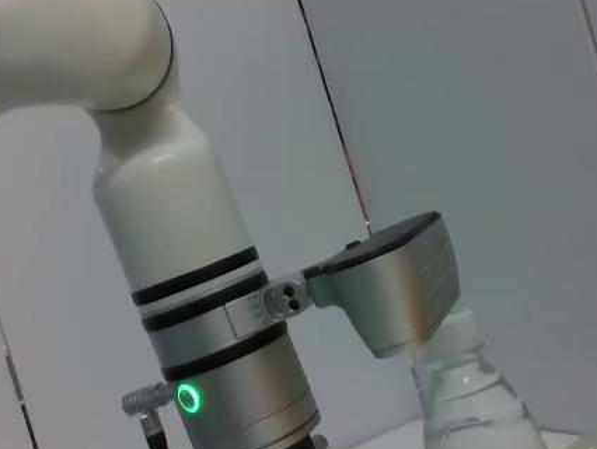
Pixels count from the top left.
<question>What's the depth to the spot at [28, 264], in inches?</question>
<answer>33.1 in</answer>
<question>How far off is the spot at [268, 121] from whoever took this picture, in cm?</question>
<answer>94.7 cm</answer>
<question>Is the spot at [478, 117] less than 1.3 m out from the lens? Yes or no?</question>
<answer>yes</answer>
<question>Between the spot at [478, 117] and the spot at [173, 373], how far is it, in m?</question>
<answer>0.456 m</answer>
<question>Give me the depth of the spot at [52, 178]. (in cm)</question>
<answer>85.4 cm</answer>
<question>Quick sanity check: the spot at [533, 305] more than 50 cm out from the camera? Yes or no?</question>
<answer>yes</answer>
